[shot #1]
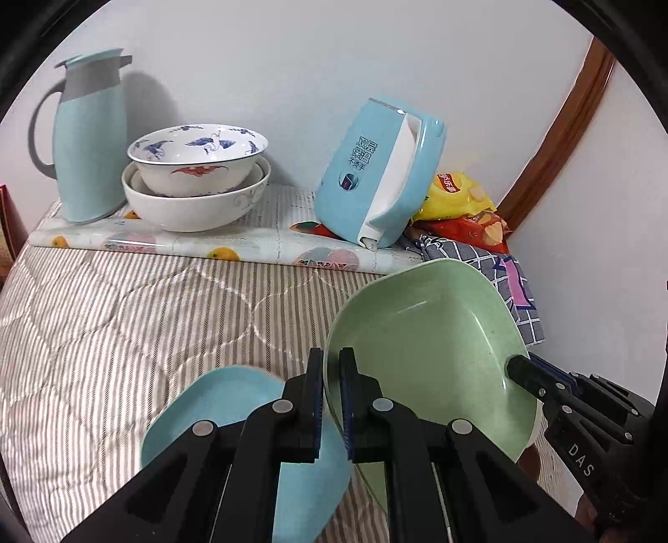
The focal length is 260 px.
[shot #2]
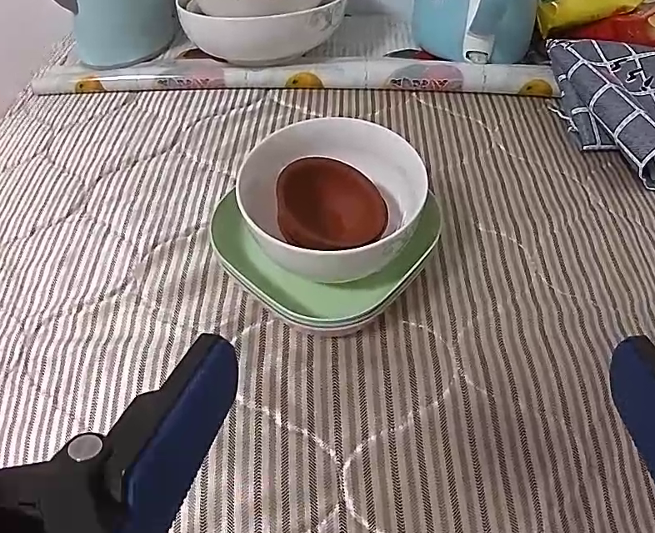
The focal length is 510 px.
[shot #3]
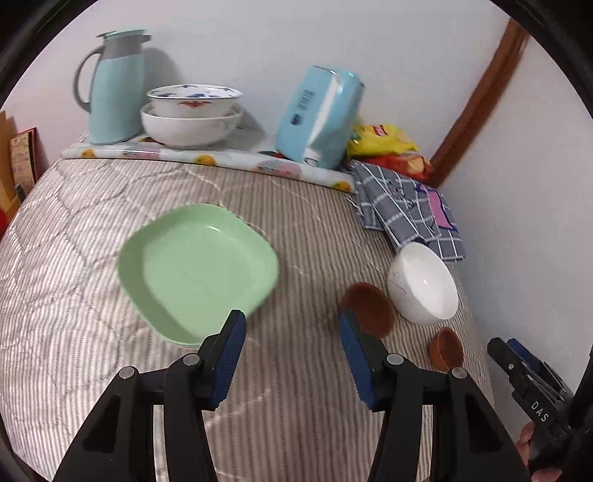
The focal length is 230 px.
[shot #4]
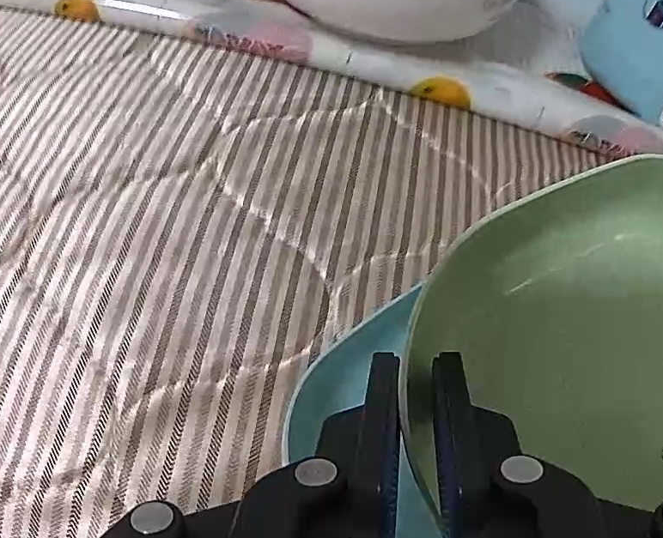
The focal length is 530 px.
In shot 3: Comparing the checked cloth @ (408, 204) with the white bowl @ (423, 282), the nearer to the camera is the white bowl.
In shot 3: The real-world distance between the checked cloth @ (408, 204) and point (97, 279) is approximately 50.0 centimetres.
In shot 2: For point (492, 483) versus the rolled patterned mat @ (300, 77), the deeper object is the rolled patterned mat @ (300, 77).
